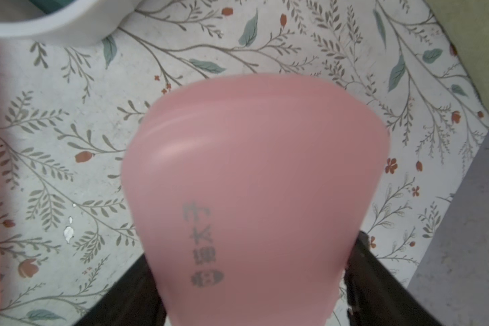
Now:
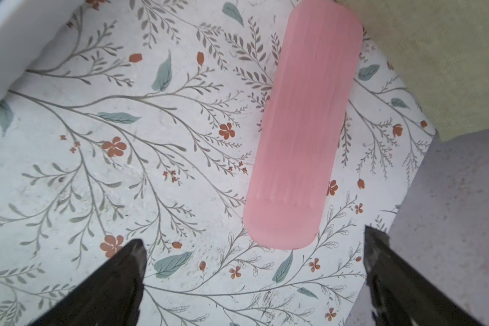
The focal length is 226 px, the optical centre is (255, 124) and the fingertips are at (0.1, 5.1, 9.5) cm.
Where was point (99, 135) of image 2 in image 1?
[188, 80]
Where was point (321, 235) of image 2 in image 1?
[378, 213]
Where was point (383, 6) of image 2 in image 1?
out of view
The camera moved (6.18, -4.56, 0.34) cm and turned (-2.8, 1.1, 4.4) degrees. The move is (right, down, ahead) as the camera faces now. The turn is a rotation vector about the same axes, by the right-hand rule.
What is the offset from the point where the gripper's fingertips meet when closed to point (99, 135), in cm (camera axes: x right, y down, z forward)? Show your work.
Match in image 1: (188, 80)
Lens distortion: small
Corrected for the turn = (188, 80) rotated by (2.8, -1.1, -4.4) degrees = (179, 74)
Parallax in x = 179 − 99 = 80 px
Pixels from centre = 179 − 255 = -76 px
Depth = (focal length × move right − pixels from centre × move ahead) / parallax = (226 × 6.18 − (-76) × 0.34) / 80 = (1396.68 − (-25.84)) / 80 = 1422.52 / 80 = 17.8 cm
Right of the camera = (x − centre x) × depth / focal length = (99 − 255) × 17.8 / 226 = -12.3 cm
Down from the camera = (y − centre y) × depth / focal length = (135 − 124) × 17.8 / 226 = 0.9 cm
Offset = (right, down, depth) − fingertips = (-12.3, 0.9, 17.8) − (0.1, 5.1, 9.5) = (-12.4, -4.2, 8.3) cm
Between the fingers? no
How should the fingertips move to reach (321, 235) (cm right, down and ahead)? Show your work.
Match in image 1: (378, 213)
Lens distortion: small
Corrected for the turn = (378, 213) rotated by (2.8, -1.1, -4.4) degrees = (376, 190)
Parallax in x = 376 − 321 = 55 px
Pixels from centre = 376 − 255 = 121 px
Depth = (focal length × move right − pixels from centre × move ahead) / parallax = (226 × 6.18 − 121 × 0.34) / 55 = (1396.68 − 41.14) / 55 = 1355.54 / 55 = 24.6 cm
Right of the camera ≈ 7.2 cm
Down from the camera ≈ 11.3 cm
Offset = (right, down, depth) − fingertips = (7.2, 11.3, 24.6) − (0.1, 5.1, 9.5) = (7.1, 6.2, 15.1) cm
Between the fingers? no
